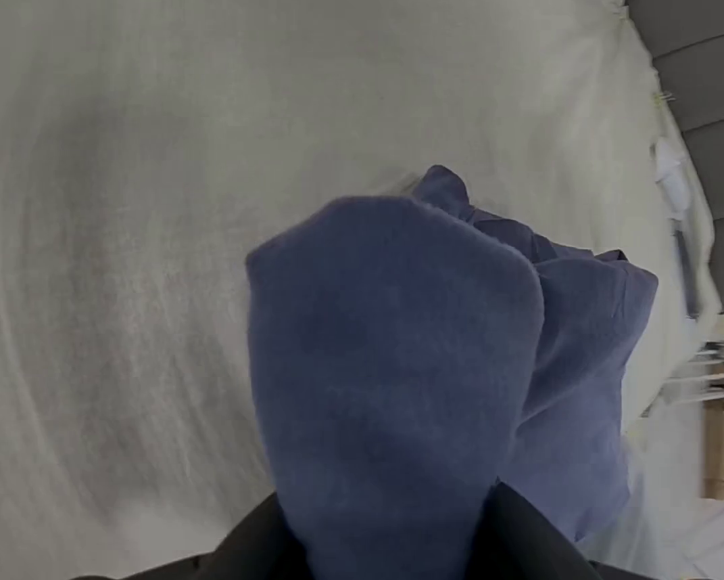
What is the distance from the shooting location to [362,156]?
14.0 cm

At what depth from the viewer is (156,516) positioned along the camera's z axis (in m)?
0.084

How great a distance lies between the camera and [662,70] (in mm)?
469

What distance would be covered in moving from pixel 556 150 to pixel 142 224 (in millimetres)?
252

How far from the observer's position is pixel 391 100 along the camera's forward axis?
0.151 meters

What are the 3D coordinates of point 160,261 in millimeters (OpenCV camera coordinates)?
(-55, -8, 96)

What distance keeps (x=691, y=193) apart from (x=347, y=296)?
65.1 centimetres

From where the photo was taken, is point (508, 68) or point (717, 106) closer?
point (508, 68)

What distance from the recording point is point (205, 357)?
0.329 feet

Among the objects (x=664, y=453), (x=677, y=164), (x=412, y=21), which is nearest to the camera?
(x=412, y=21)

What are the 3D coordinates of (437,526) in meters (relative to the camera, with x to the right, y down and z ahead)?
(0.015, 0.050, 0.070)

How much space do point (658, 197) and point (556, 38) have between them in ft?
0.860

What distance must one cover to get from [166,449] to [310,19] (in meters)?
0.161

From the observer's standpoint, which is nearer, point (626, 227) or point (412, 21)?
point (412, 21)

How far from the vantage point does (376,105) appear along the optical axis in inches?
5.76

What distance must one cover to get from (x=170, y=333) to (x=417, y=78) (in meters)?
0.150

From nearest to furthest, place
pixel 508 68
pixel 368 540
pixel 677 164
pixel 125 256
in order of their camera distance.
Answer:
pixel 368 540 < pixel 125 256 < pixel 508 68 < pixel 677 164

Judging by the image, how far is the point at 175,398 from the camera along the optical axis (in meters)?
0.094

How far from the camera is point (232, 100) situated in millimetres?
112

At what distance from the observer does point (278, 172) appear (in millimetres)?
119

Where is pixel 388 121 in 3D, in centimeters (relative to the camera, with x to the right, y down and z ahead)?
(1.0, -7.0, 14.9)

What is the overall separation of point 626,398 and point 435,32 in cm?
31.3

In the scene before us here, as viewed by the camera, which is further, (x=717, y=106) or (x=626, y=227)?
(x=717, y=106)
